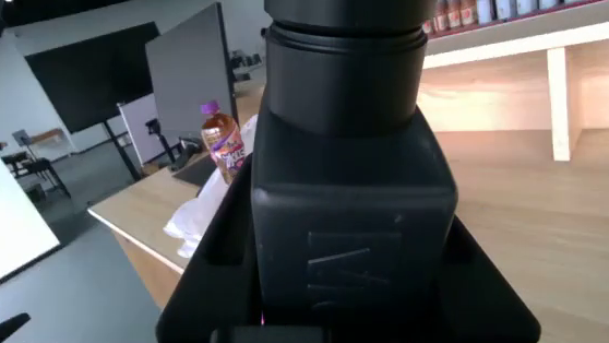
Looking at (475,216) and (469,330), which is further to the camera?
(475,216)

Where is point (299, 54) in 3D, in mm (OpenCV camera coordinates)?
(-1, -21, 65)

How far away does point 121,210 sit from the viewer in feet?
3.19

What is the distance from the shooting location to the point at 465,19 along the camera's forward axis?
1804mm

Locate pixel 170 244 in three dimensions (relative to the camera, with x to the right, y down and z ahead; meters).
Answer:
(-0.257, 0.140, 0.684)

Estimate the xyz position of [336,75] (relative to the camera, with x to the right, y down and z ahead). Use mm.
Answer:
(6, -17, 65)

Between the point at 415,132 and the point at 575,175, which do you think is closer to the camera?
the point at 415,132

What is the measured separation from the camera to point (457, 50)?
0.50 metres

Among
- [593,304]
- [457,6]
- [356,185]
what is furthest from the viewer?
[457,6]

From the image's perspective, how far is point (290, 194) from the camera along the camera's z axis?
0.06m

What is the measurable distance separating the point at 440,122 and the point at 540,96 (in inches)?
6.88

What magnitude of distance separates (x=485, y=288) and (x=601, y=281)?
0.33 m

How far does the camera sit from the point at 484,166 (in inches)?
20.87

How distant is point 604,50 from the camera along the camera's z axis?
1.502 feet

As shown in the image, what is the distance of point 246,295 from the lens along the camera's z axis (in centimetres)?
7.1

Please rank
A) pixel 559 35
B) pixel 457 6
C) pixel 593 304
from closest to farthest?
pixel 593 304, pixel 559 35, pixel 457 6

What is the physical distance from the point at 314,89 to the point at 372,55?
0.039 feet

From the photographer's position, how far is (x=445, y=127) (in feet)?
2.22

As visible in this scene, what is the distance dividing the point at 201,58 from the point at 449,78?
1.711 ft

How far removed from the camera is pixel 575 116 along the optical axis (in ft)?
1.59

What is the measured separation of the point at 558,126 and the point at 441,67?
219mm

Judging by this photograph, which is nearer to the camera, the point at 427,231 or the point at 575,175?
the point at 427,231

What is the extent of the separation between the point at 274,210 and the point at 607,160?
0.54 metres
